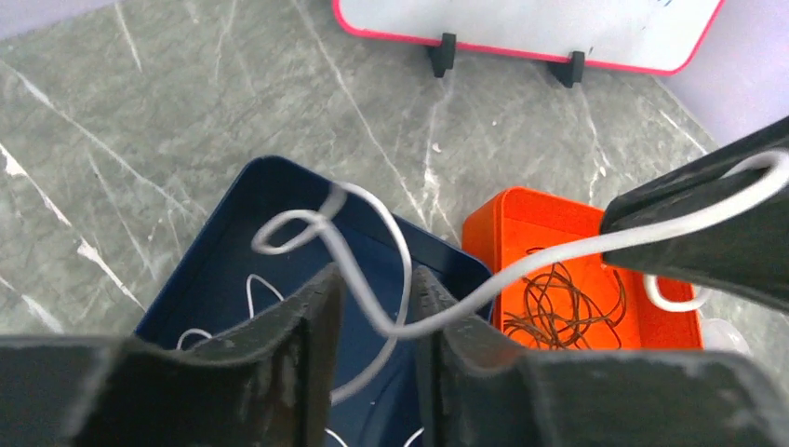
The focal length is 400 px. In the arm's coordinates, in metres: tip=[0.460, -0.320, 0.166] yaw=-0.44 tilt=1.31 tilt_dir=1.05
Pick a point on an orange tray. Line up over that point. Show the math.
Orange tray: at (527, 219)
Where the gripper would land: (321, 331)
Gap right in the picture ~ 0.175 m
Gap up in the picture ~ 0.108 m
Picture right, in the arm's axes = (cos(yaw), sin(yaw)) = (cos(-0.44), sin(-0.44)) = (0.905, -0.426)
Picture up, in the arm's axes = (-sin(yaw), cos(yaw)) = (0.426, 0.905)
Move = gap right * picture right + gap up * picture up = 0.175 * (0.905, -0.426) + 0.108 * (0.426, 0.905) = (0.204, 0.023) m
New position = tip + move = (0.460, -0.320) + (0.204, 0.023) = (0.664, -0.297) m
Distance to move = sqrt(0.204**2 + 0.023**2) = 0.205 m
Already lined up (within 0.02 m)? 0.205 >= 0.02, so no
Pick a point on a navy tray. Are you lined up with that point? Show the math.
Navy tray: at (201, 300)
Where the gripper would land: (321, 331)
Gap right in the picture ~ -0.081 m
Gap up in the picture ~ 0.015 m
Picture right, in the arm's axes = (cos(yaw), sin(yaw)) = (cos(-0.44), sin(-0.44)) = (0.905, -0.426)
Picture up, in the arm's axes = (-sin(yaw), cos(yaw)) = (0.426, 0.905)
Move = gap right * picture right + gap up * picture up = -0.081 * (0.905, -0.426) + 0.015 * (0.426, 0.905) = (-0.067, 0.048) m
New position = tip + move = (0.460, -0.320) + (-0.067, 0.048) = (0.393, -0.272) m
Distance to move = sqrt((-0.067)**2 + 0.048**2) = 0.082 m
Lined up (within 0.02 m)? 0.082 >= 0.02, so no
